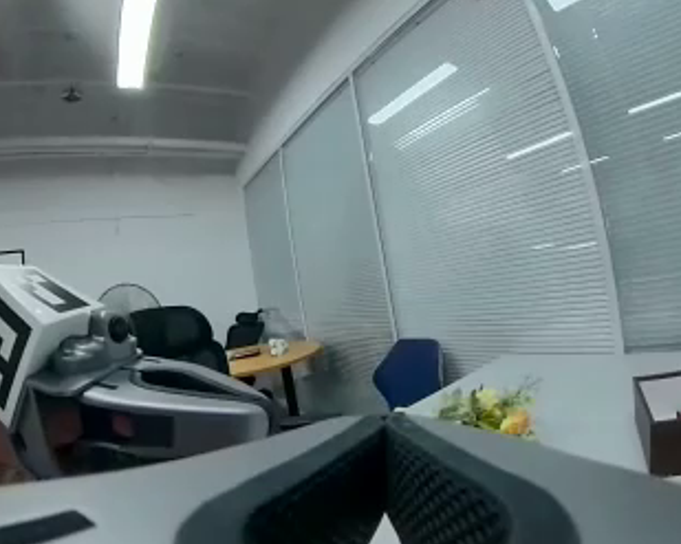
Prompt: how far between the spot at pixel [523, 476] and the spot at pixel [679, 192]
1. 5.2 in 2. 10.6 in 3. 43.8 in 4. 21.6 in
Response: 3

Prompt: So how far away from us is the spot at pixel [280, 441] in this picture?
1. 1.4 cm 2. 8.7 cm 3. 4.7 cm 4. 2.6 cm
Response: 2

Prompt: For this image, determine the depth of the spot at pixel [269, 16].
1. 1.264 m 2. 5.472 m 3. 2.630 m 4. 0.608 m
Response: 3

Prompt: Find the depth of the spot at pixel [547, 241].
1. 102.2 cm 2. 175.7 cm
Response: 1

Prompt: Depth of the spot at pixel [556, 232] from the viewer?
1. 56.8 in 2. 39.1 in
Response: 2

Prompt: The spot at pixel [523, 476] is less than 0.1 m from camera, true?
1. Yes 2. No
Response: 1

